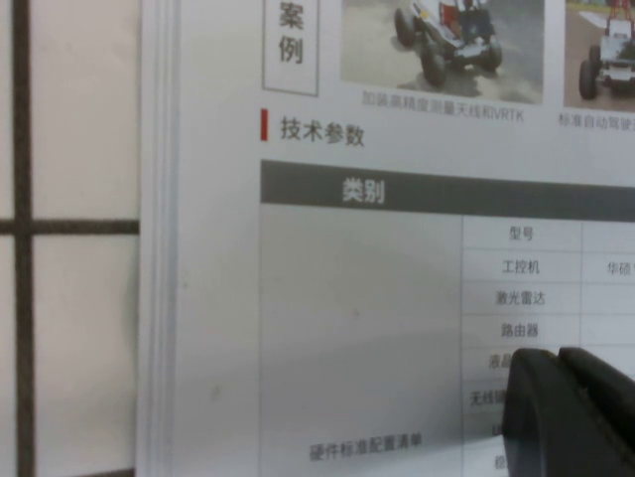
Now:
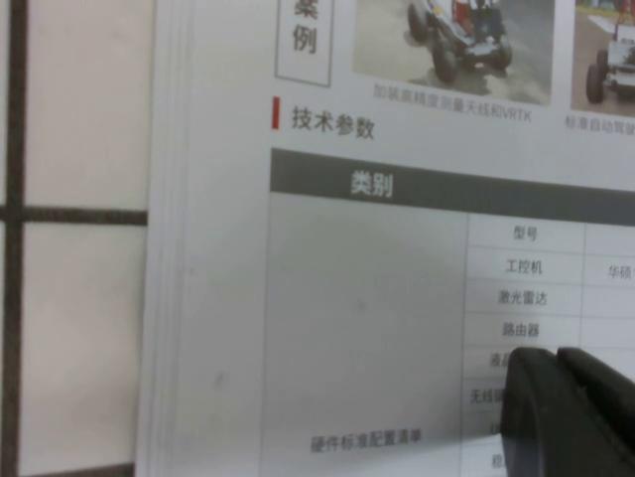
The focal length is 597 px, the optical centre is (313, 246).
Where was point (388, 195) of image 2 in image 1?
[380, 201]
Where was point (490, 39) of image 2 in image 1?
[479, 40]
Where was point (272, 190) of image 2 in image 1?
[263, 201]
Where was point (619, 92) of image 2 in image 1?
[613, 88]
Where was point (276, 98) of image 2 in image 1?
[264, 110]
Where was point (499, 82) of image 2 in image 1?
[490, 83]
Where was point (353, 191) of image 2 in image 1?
[345, 198]
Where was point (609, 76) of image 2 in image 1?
[602, 71]
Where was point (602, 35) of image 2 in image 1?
[594, 30]
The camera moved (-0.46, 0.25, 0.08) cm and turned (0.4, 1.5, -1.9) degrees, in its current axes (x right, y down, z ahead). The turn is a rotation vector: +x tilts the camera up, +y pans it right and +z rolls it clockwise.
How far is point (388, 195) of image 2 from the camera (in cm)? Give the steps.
Match in image 1: (380, 201)
Lens distortion: small
With the camera's turn undone = (380, 201) rotated by (-0.4, -1.5, 1.9) degrees = (366, 207)
Shift in x = 366 - 388 = -22 px
Pixels from centre = 366 - 313 = 53 px
Depth = (focal length × move right - pixels from centre × move ahead) / shift = (597 × (-0.46) - 53 × 0.08) / (-22) = (-274.62 - 4.24) / (-22) = -278.86 / (-22) = 12.7 cm
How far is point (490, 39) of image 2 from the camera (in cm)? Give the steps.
Match in image 1: (479, 40)
Lens distortion: small
With the camera's turn undone = (479, 40) rotated by (-0.4, -1.5, 1.9) degrees = (469, 51)
Shift in x = 469 - 490 = -21 px
Pixels from centre = 469 - 313 = 156 px
Depth = (focal length × move right - pixels from centre × move ahead) / shift = (597 × (-0.46) - 156 × 0.08) / (-21) = (-274.62 - 12.48) / (-21) = -287.1 / (-21) = 13.7 cm
